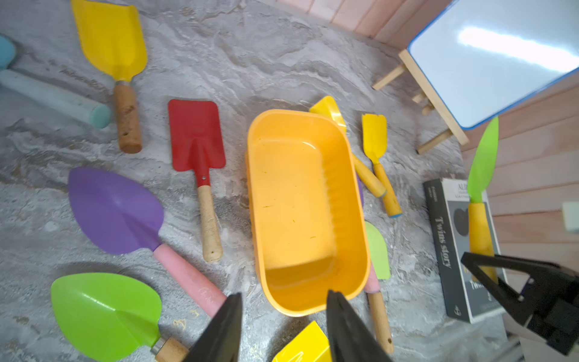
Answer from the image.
Depth of the whole red shovel at (196,138) from the viewer? Measure in m. -> 0.280 m.
For the next grasp on the whole red shovel at (196,138), shift left or shift right? -> Left.
